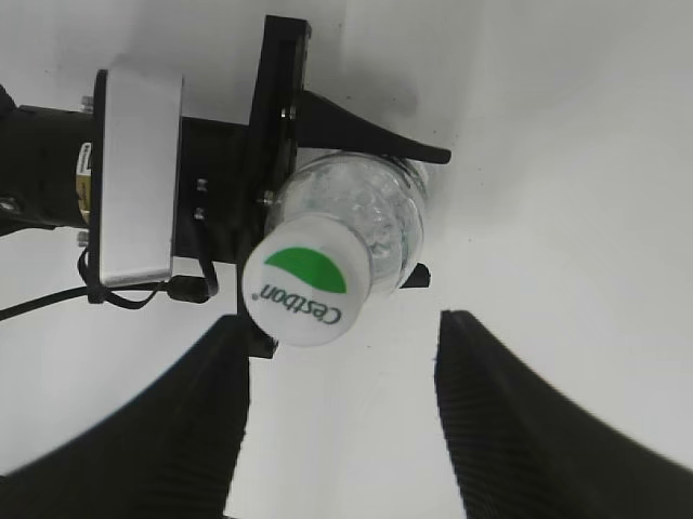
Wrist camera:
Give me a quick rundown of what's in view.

A clear bottle with a white top is between the black jaws of a gripper that comes in from the left, with a silvery block and a black cable on it. Two blurry dark fingers reach in from the bottom edge. The background is a plain light grey surface.

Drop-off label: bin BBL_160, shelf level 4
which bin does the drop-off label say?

The label says bin BBL_160.

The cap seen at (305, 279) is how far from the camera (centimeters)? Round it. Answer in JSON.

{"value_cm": 12}

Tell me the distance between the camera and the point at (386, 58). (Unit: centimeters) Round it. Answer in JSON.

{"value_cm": 28}

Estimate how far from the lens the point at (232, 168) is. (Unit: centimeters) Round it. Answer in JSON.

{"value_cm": 21}

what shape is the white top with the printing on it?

Round, like a disc

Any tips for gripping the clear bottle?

Use a gentle, even grip so the thin clear walls don't get crushed.

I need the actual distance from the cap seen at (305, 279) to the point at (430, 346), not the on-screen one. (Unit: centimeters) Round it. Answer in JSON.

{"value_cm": 21}

